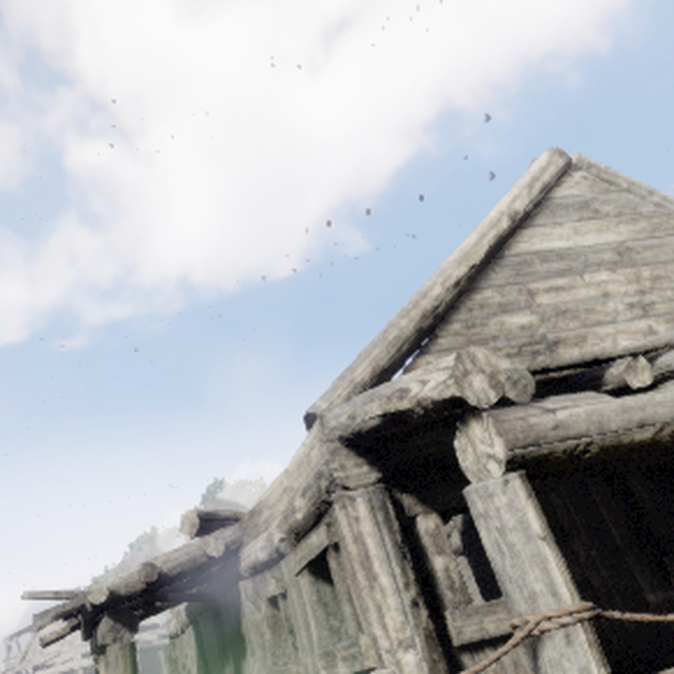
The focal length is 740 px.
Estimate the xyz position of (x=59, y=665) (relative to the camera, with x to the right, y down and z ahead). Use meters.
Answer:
(-17.39, 20.66, 42.09)

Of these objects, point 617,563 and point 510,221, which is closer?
point 617,563

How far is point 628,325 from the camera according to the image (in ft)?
31.4

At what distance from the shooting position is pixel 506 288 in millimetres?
9262

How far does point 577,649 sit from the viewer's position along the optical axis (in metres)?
4.38

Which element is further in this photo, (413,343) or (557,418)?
(413,343)

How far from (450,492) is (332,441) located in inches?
49.5

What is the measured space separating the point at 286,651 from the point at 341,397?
4.26 m

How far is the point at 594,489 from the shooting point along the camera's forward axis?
791 centimetres

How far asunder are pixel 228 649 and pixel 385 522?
7.08 meters

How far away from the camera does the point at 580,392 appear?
6.28 metres

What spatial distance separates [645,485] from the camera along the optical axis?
801cm

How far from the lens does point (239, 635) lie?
11.4 m

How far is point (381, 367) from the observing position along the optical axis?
26.4 ft

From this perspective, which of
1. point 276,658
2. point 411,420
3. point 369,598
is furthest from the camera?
point 276,658

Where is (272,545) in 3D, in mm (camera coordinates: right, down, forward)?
(-819, 2657, 9027)

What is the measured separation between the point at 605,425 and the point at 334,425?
2523mm

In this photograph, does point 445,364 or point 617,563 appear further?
point 617,563

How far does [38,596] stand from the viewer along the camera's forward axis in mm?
10538

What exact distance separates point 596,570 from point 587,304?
3.43 meters

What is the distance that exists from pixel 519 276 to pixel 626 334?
146 cm

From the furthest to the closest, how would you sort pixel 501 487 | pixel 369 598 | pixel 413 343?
pixel 413 343, pixel 369 598, pixel 501 487

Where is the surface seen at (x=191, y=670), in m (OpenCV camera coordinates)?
(-3.36, 7.78, 15.95)
